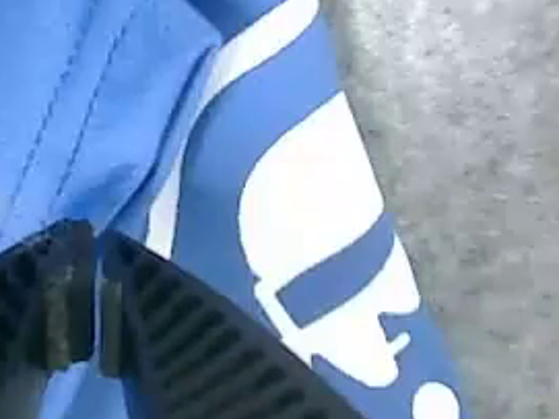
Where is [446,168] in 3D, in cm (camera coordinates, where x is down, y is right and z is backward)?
(-0.7, 2.8, -16.4)

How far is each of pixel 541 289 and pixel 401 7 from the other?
0.062 m

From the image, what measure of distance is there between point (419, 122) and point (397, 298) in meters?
0.029

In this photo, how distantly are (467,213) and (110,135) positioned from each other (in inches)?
2.66

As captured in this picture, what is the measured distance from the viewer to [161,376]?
0.342ft

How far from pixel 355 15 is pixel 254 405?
2.82 inches

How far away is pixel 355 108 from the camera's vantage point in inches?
6.13

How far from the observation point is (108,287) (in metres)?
0.122

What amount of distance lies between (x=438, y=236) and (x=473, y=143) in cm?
1.8

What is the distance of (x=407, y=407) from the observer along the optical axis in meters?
0.166

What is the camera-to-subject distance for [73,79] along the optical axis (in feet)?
0.432

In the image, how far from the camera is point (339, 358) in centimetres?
15.9

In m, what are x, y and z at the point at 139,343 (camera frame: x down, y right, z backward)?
(0.016, -0.016, -0.110)

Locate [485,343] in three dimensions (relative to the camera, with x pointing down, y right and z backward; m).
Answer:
(0.024, 0.038, -0.184)

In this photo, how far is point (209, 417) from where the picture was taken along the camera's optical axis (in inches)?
3.86

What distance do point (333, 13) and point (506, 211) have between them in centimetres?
4.9

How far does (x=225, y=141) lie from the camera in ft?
0.465

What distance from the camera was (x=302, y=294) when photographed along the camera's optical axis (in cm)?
15.3
